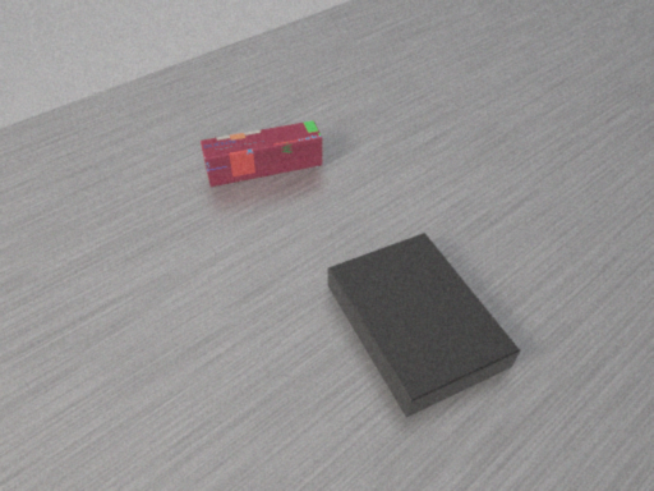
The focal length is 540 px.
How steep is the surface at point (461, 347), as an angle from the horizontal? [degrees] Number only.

0

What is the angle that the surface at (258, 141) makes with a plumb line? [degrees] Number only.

89

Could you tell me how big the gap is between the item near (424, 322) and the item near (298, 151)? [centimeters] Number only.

8.9

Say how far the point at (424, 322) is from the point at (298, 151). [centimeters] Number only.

14.1

